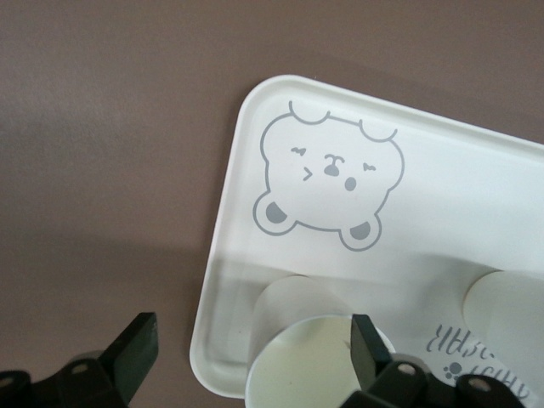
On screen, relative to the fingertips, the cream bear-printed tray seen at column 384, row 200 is higher.
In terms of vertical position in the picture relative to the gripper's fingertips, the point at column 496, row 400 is further down.
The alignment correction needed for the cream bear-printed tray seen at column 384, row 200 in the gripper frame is 89 mm to the right and 61 mm up.
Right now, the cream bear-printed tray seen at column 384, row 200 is 134 mm from the gripper tips.
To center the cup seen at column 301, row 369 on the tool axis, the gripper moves 28 mm to the right and 48 mm down.
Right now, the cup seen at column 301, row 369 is 72 mm from the gripper tips.
